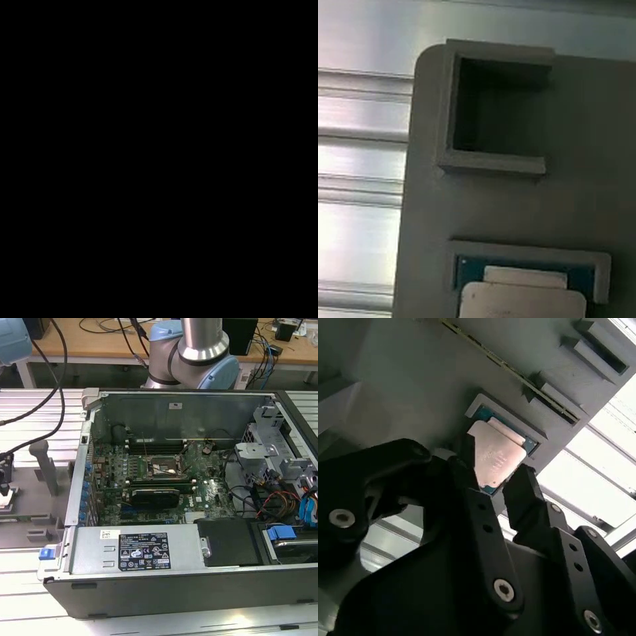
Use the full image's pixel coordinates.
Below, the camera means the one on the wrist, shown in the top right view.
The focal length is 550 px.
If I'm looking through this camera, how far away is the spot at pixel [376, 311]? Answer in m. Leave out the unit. 0.203
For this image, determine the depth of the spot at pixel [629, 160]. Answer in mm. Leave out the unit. 198
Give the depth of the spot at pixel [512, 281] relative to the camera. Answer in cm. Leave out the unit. 18.4
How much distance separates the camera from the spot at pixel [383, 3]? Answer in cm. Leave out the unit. 21.1
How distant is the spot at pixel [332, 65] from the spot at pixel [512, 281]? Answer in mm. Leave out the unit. 106
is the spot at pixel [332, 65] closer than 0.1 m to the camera No.
